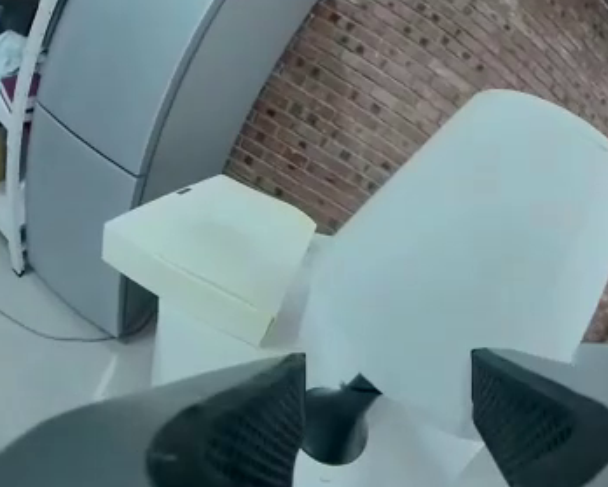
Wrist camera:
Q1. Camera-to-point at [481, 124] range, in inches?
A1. 4.6

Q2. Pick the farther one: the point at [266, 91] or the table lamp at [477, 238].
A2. point at [266, 91]

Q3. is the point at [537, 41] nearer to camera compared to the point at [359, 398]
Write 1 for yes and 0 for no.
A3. 0

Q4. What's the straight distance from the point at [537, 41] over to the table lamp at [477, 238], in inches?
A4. 55.6

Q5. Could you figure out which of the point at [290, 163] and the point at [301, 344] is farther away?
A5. point at [290, 163]

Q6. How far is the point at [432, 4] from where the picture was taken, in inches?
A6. 30.1

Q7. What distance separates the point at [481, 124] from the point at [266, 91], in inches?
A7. 45.2

